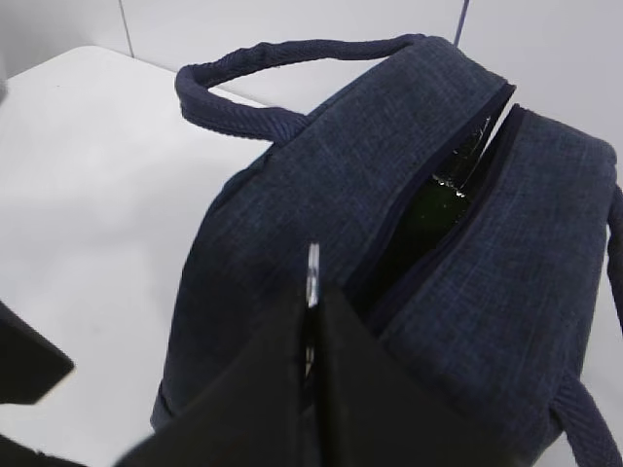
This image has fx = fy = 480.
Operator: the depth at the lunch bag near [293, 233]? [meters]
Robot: 0.12 meters.
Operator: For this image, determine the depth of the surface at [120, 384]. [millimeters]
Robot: 315 millimeters.
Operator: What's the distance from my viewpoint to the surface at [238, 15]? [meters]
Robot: 0.51 meters.
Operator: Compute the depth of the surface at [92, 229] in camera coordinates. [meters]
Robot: 0.41 meters.
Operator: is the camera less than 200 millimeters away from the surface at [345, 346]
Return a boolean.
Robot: True
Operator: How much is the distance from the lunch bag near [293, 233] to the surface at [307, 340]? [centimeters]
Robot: 3 centimeters.
